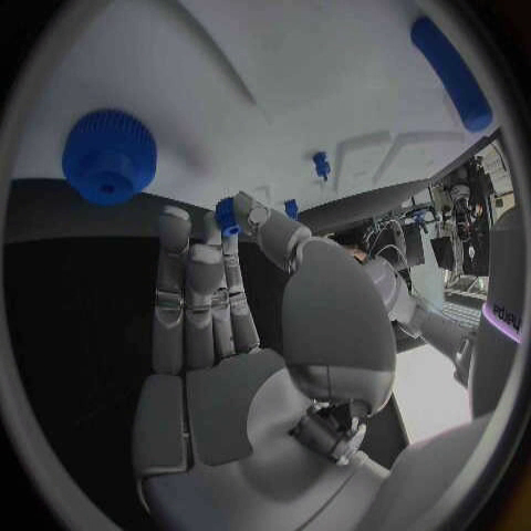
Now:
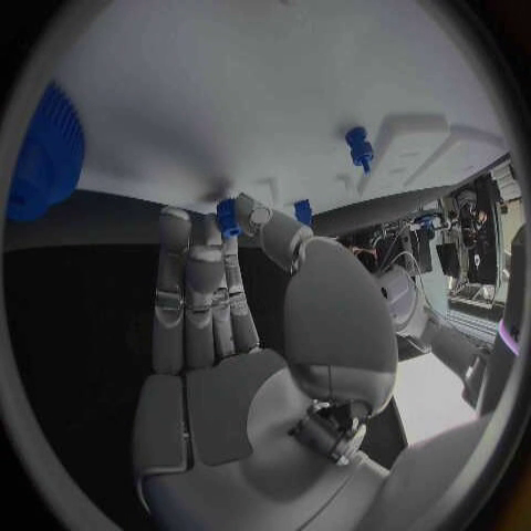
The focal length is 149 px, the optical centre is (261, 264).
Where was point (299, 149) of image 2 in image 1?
[282, 168]
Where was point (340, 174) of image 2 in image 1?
[314, 179]
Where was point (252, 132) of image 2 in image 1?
[253, 161]
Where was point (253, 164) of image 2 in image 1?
[254, 178]
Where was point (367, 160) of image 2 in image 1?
[326, 173]
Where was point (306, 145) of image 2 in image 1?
[287, 165]
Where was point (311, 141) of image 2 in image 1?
[289, 163]
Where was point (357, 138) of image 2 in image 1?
[319, 159]
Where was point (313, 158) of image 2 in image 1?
[293, 172]
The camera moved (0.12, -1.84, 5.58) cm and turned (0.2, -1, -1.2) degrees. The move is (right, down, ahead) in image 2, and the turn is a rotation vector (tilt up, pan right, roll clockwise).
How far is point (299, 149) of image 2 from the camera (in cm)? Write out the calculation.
Match in image 1: (282, 168)
Lens distortion: too large to triangulate
Depth ≈ 8.4 cm
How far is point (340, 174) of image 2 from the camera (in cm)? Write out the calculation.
Match in image 1: (314, 179)
Lens distortion: too large to triangulate
Depth ≈ 11.8 cm
